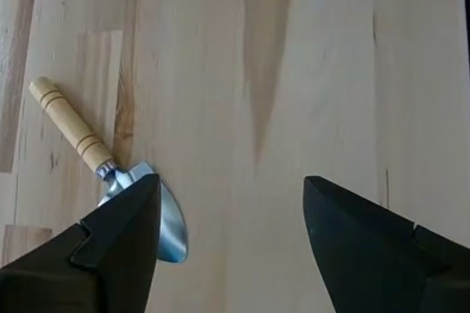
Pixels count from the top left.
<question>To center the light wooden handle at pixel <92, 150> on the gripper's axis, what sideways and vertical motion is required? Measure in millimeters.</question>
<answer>left: 83 mm, down: 53 mm</answer>
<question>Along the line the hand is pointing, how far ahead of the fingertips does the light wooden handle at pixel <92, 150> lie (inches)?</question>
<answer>6.1 in</answer>
